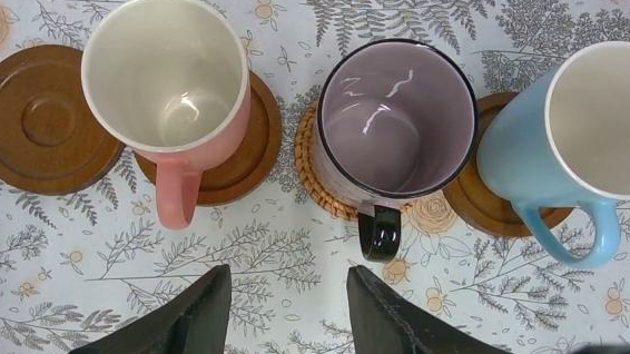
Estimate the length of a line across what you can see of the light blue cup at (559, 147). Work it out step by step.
Real span ≈ 10.9 cm
Edge pixels: (559, 67), (559, 261)
Span in pixels = 261 - 67 = 194 px
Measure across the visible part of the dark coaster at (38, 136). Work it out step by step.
Real span ≈ 10.9 cm
Edge pixels: (9, 57), (70, 192)
Span in pixels = √((70 - 9)² + (192 - 57)²) = 148 px
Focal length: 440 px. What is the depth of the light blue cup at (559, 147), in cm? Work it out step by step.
Depth = focal length · real span / span in pixels = 440 · 10.9 / 194 = 24.7 cm
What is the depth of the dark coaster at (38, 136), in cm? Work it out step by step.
Depth = focal length · real span / span in pixels = 440 · 10.9 / 148 = 32.4 cm
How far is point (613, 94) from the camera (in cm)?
24.9
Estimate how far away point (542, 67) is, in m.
0.339
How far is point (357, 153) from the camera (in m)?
0.316
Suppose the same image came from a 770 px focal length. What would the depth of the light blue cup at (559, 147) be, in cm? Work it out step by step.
Depth = focal length · real span / span in pixels = 770 · 10.9 / 194 = 43.3 cm
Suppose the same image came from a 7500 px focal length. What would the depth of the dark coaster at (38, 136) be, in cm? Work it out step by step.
Depth = focal length · real span / span in pixels = 7500 · 10.9 / 148 = 552.4 cm
